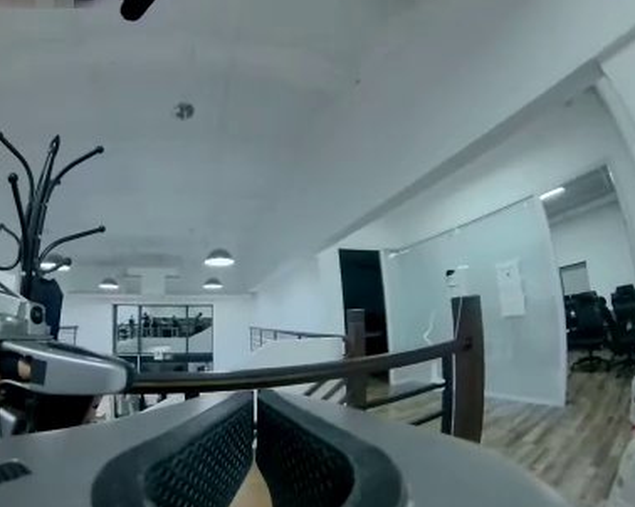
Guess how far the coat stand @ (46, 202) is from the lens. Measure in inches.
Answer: 16.4 inches
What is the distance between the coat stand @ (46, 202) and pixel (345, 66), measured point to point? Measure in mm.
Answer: 2908 millimeters
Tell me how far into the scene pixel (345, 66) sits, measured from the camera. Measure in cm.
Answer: 242.1 centimeters
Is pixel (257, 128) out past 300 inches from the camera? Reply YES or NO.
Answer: NO
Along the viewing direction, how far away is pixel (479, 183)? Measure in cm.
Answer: 338.5 centimeters
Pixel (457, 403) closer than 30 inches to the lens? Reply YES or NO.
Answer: NO
